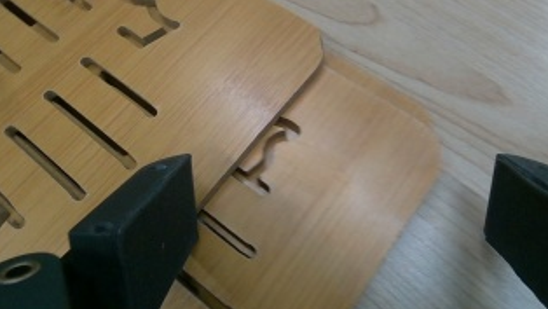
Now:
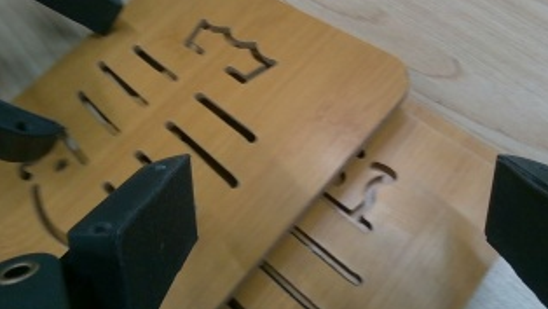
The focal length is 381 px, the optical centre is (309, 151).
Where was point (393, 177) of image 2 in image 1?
[297, 132]
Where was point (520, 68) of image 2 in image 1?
[444, 13]
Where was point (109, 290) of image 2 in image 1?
on the gripper
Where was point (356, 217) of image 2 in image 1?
[253, 179]
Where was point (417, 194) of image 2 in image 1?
[323, 150]
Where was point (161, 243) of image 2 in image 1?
on the gripper
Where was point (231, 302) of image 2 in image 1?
hidden
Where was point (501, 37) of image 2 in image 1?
out of view
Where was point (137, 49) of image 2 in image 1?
out of view
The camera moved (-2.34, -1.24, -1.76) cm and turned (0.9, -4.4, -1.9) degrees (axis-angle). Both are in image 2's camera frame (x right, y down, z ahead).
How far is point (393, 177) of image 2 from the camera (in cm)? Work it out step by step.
In image 1: (297, 132)
Lens distortion: small
Corrected for the turn = (297, 132) rotated by (-0.9, 4.4, 1.9) degrees = (327, 138)
Parallax in x = 327 - 393 = -66 px
Pixels from centre = 327 - 309 = 18 px
Depth = (focal length * move right - pixels from centre * move ahead) / parallax = (381 * (-2.34) - 18 * (-1.76)) / (-66) = (-891.54 - (-31.68)) / (-66) = -859.86 / (-66) = 13.0 cm
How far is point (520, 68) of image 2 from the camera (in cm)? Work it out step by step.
In image 1: (444, 13)
Lens distortion: small
Corrected for the turn = (444, 13) rotated by (-0.9, 4.4, 1.9) degrees = (482, 21)
Parallax in y = 21 - 68 = -47 px
Pixels from centre = 21 - 151 = -130 px
Depth = (focal length * move down - pixels from centre * move ahead) / parallax = (381 * (-1.24) - (-130) * (-1.76)) / (-47) = (-472.44 - 228.8) / (-47) = -701.24 / (-47) = 14.9 cm
